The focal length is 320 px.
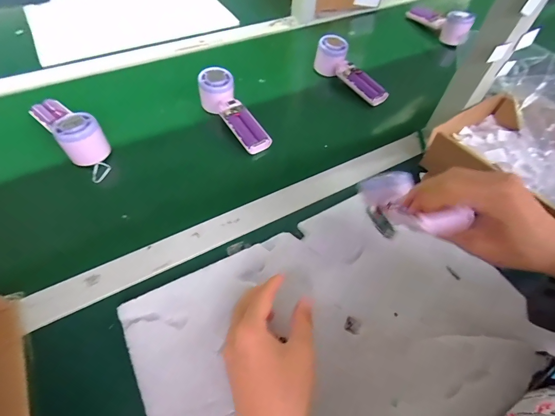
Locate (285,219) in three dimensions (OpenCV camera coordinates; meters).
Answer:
(0.011, 0.015, 0.423)

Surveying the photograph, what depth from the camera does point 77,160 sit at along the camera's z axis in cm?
44.4

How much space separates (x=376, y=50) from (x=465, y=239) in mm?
719

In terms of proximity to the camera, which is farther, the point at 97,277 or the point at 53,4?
the point at 53,4

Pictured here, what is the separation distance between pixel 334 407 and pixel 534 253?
0.216 metres

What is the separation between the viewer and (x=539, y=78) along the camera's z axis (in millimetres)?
467

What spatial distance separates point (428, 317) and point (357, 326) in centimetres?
7.8

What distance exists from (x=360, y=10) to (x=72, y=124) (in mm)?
742

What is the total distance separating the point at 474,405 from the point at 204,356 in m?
0.258

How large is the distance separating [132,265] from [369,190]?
29.2cm

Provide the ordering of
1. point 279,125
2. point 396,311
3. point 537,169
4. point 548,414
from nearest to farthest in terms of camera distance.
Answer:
point 548,414, point 396,311, point 537,169, point 279,125

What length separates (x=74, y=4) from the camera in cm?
71.3

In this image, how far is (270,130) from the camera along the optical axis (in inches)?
25.13

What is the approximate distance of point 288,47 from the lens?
2.303 feet

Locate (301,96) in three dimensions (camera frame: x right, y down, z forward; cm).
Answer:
(5.3, -24.2, 68.6)

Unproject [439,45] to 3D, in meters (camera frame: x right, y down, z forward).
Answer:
(0.379, -0.381, 0.743)

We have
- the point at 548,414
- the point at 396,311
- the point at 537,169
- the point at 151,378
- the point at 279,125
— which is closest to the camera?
the point at 548,414

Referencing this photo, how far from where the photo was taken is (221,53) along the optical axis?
0.614 metres

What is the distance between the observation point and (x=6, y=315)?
0.322 m

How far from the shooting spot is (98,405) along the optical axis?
0.982 feet

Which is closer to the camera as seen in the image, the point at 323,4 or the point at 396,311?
the point at 396,311

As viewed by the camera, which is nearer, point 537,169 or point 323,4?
point 537,169

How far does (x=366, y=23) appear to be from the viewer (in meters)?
0.785
